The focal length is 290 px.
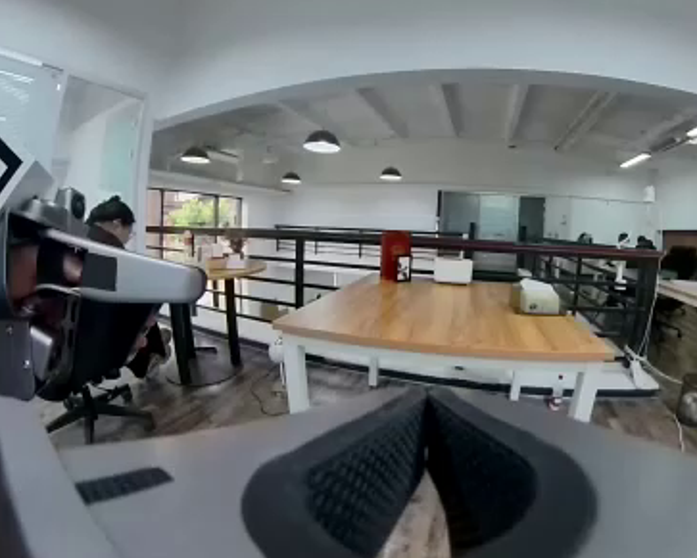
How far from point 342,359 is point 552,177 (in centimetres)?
683.9

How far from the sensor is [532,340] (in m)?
0.743

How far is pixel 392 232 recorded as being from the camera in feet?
5.445

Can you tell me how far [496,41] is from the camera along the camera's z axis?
56.15 inches

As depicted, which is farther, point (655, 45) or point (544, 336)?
point (655, 45)

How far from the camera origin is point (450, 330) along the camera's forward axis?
86.8cm

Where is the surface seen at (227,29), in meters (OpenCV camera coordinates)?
(-1.422, -2.492, 2.407)

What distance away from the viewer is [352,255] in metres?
7.766

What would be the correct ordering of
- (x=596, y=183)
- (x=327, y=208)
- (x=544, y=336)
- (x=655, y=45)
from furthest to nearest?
(x=327, y=208) → (x=596, y=183) → (x=655, y=45) → (x=544, y=336)

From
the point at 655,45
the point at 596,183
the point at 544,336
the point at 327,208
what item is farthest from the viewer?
the point at 327,208

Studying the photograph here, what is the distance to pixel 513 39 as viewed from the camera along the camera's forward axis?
137.2cm

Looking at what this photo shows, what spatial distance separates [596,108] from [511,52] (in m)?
3.968

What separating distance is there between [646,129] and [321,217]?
8268 millimetres

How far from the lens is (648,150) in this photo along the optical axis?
3.471m

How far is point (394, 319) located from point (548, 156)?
735.2 centimetres

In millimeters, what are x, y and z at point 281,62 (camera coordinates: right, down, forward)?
(-680, -1838, 2172)

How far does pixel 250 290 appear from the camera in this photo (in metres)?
3.704

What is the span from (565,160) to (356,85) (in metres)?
6.428

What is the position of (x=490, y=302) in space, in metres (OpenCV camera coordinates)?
(0.610, 0.113, 1.164)

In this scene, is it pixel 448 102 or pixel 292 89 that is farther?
pixel 448 102

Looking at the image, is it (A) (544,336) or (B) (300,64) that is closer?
(A) (544,336)

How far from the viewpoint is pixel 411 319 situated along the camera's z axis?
991 millimetres

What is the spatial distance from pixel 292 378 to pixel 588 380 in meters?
0.949
